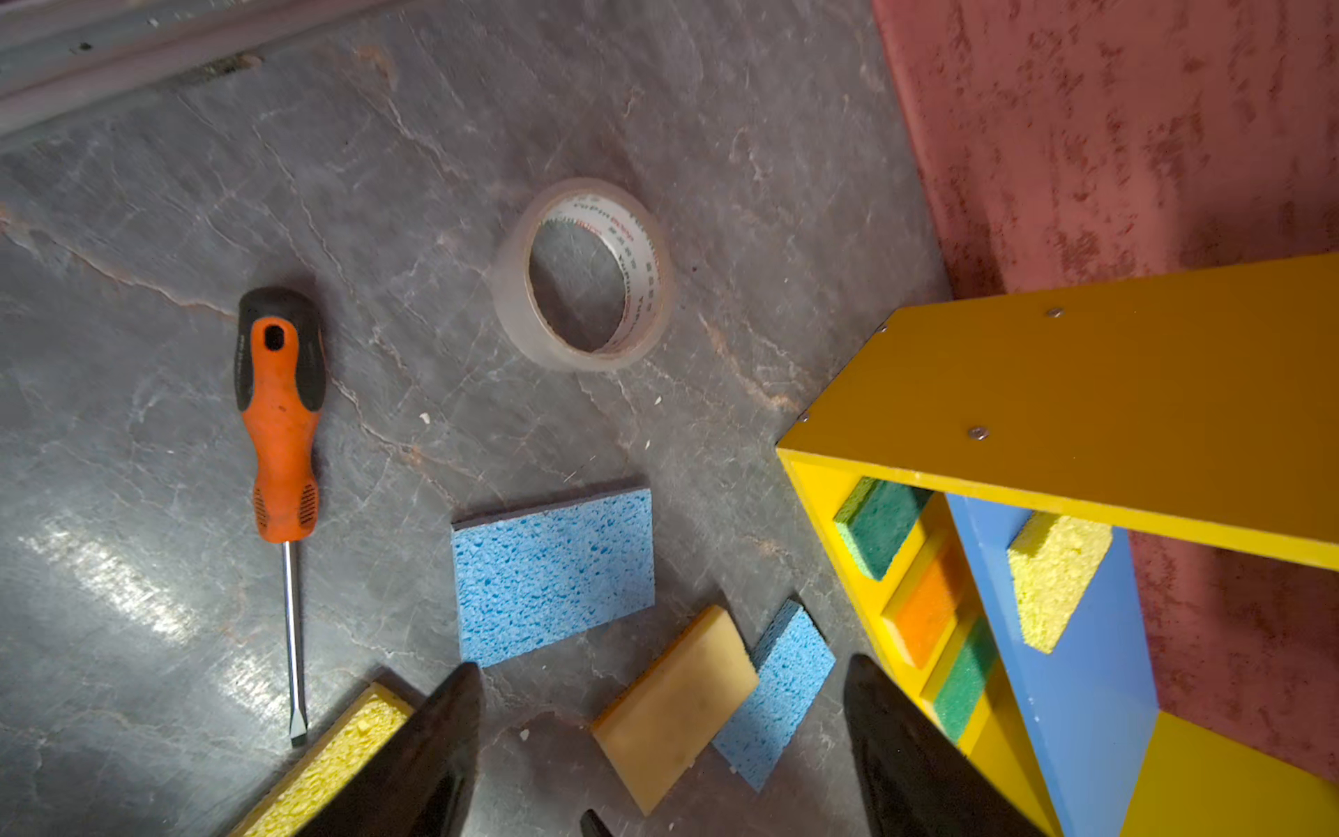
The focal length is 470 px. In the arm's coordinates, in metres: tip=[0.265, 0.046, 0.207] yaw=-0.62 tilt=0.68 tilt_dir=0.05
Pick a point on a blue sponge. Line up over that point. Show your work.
Blue sponge: at (555, 570)
Going straight down, the gripper lands at: (465, 495)
Gap right in the picture ≈ 0.046 m
Gap up in the picture ≈ -0.046 m
Picture right, in the arm's axes = (cos(yaw), sin(yaw)) = (cos(-0.62), sin(-0.62)) = (0.814, -0.581)
Picture up, in the arm's axes = (-sin(yaw), cos(yaw)) = (0.581, 0.814)
Move = gap right × picture right + gap up × picture up = 0.046 × (0.814, -0.581) + (-0.046) × (0.581, 0.814) = (0.011, -0.064) m
Target = tip + move = (0.265, 0.046) + (0.011, -0.064) = (0.276, -0.018) m
Length of the move = √(0.011² + (-0.064)²) = 0.065 m
Lined up to begin with (within 0.02 m)? 0.065 ≥ 0.02, so no
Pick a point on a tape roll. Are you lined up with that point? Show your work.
Tape roll: at (583, 201)
Going straight down, the gripper lands at: (465, 495)
Gap right in the picture ≈ 0.055 m
Gap up in the picture ≈ 0.148 m
Picture right, in the arm's axes = (cos(yaw), sin(yaw)) = (cos(-0.62), sin(-0.62)) = (0.814, -0.581)
Picture up, in the arm's axes = (-sin(yaw), cos(yaw)) = (0.581, 0.814)
Move = gap right × picture right + gap up × picture up = 0.055 × (0.814, -0.581) + 0.148 × (0.581, 0.814) = (0.131, 0.089) m
Target = tip + move = (0.265, 0.046) + (0.131, 0.089) = (0.396, 0.135) m
Length of the move = √(0.131² + 0.089²) = 0.158 m
Lined up (within 0.02 m)? 0.158 ≥ 0.02, so no
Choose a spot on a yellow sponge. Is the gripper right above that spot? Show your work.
Yellow sponge: at (1057, 550)
Going straight down, the gripper lands at: (465, 495)
Gap right in the picture ≈ 0.330 m
Gap up in the picture ≈ -0.046 m
Picture right, in the arm's axes = (cos(yaw), sin(yaw)) = (cos(-0.62), sin(-0.62)) = (0.814, -0.581)
Picture up, in the arm's axes = (-sin(yaw), cos(yaw)) = (0.581, 0.814)
Move = gap right × picture right + gap up × picture up = 0.330 × (0.814, -0.581) + (-0.046) × (0.581, 0.814) = (0.242, -0.229) m
Target = tip + move = (0.265, 0.046) + (0.242, -0.229) = (0.507, -0.183) m
Length of the move = √(0.242² + (-0.229)²) = 0.333 m
Lined up (within 0.02 m)? 0.333 ≥ 0.02, so no
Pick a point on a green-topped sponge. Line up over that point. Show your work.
Green-topped sponge: at (881, 510)
Going straight down, the gripper lands at: (465, 495)
Gap right in the picture ≈ 0.335 m
Gap up in the picture ≈ -0.047 m
Picture right, in the arm's axes = (cos(yaw), sin(yaw)) = (cos(-0.62), sin(-0.62)) = (0.814, -0.581)
Picture up, in the arm's axes = (-sin(yaw), cos(yaw)) = (0.581, 0.814)
Move = gap right × picture right + gap up × picture up = 0.335 × (0.814, -0.581) + (-0.047) × (0.581, 0.814) = (0.245, -0.233) m
Target = tip + move = (0.265, 0.046) + (0.245, -0.233) = (0.510, -0.187) m
Length of the move = √(0.245² + (-0.233)²) = 0.338 m
Lined up to begin with (within 0.02 m)? 0.338 ≥ 0.02, so no
